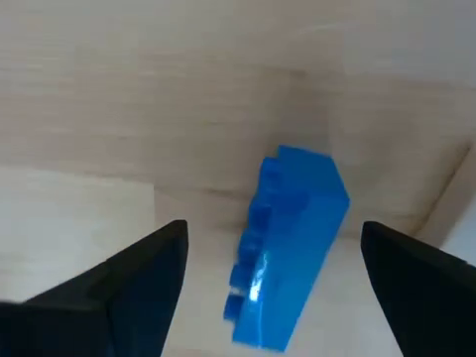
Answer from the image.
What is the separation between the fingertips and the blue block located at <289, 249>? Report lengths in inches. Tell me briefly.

0.8 in.

